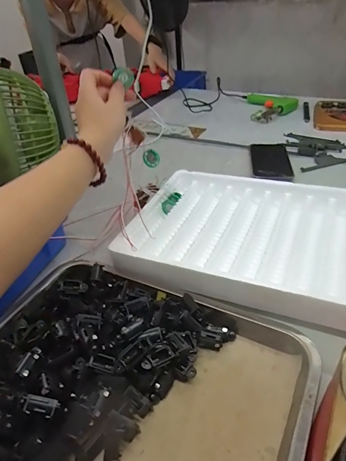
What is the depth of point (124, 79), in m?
0.442
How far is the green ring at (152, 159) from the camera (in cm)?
52.5
